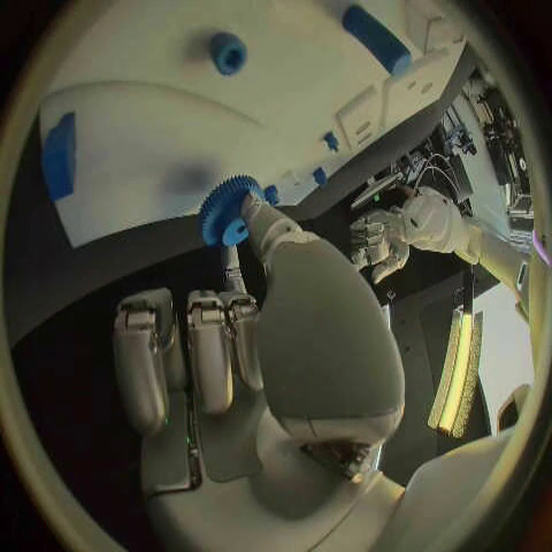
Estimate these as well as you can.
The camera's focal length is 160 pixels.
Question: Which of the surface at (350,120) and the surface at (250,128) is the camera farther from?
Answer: the surface at (350,120)

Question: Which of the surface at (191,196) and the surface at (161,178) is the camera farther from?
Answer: the surface at (191,196)

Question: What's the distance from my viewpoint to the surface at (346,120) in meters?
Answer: around 0.130 m

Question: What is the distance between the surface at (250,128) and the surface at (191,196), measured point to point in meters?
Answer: around 0.082 m

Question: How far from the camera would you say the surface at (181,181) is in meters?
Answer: around 0.116 m

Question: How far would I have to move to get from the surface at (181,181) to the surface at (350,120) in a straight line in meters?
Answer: around 0.189 m

